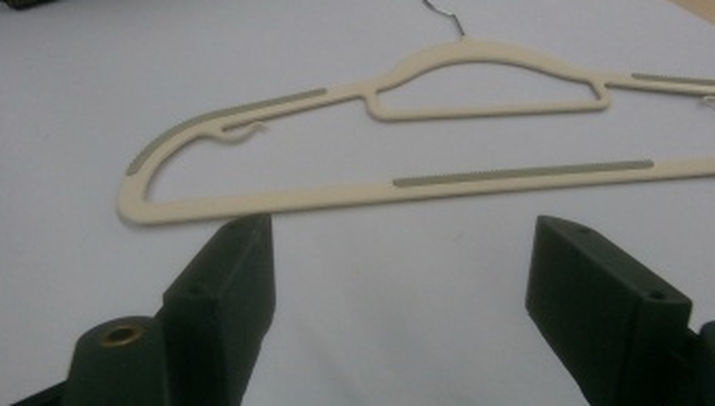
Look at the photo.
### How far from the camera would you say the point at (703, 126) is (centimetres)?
Approximately 27.9 centimetres.

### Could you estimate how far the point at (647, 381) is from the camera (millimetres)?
It's roughly 70 millimetres from the lens.

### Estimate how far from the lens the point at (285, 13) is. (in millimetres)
Around 327 millimetres.

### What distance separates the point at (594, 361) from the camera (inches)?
Roughly 3.0 inches from the viewpoint.

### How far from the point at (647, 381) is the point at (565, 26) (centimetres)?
Looks like 33.0 centimetres.

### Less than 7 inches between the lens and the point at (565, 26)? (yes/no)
No

